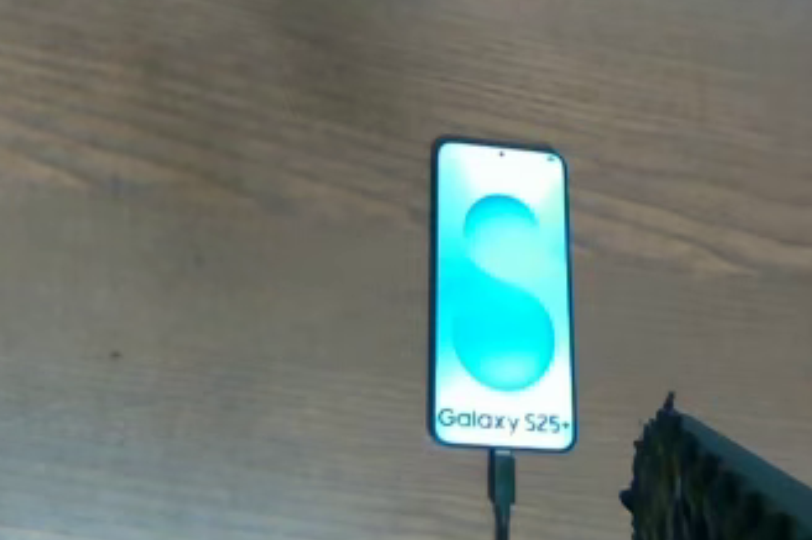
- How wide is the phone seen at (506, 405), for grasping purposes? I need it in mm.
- I'd say 74 mm.
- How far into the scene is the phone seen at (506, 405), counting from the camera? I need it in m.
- About 0.399 m.
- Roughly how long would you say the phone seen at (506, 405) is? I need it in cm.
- Around 15.6 cm long.
